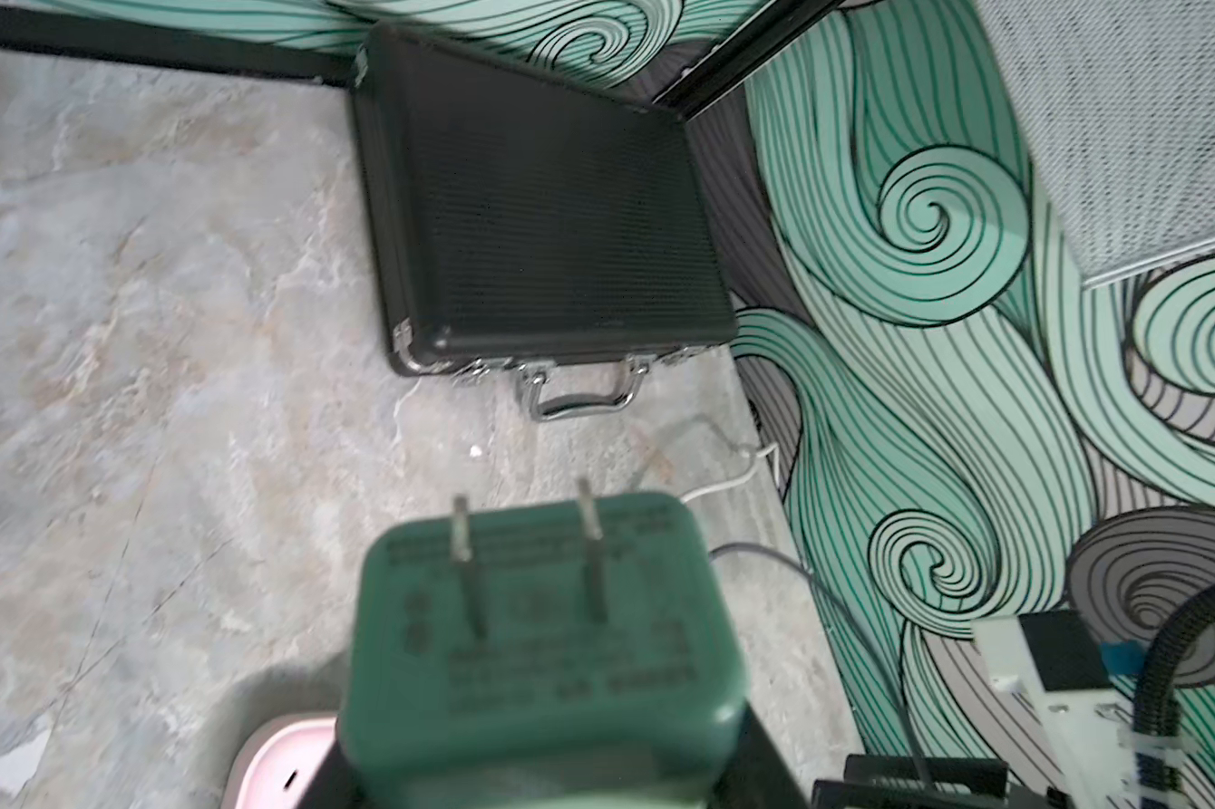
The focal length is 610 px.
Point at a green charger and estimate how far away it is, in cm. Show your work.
Position in the image: (533, 658)
Opposite edges: (348, 687), (748, 677)
Size in the image = √((748 - 348)² + (687 - 677)²) = 400 px
Actual size ≈ 4.2 cm
Distance = focal length · actual size / size in the image = 610 · 4.2 / 400 = 6.4 cm
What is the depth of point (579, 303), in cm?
41.2
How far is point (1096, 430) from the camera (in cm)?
46.4
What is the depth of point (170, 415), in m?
0.31
